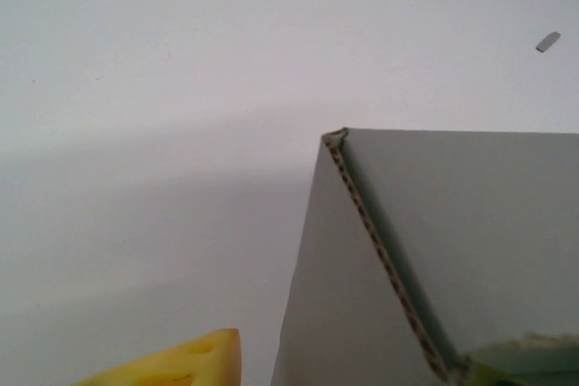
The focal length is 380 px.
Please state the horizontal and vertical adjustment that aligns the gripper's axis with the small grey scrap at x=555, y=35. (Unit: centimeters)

Shift 21.8 cm right and 6.4 cm up.

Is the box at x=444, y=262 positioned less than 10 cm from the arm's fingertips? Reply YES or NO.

YES

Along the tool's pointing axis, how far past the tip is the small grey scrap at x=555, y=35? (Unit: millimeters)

About 270 mm along the axis.

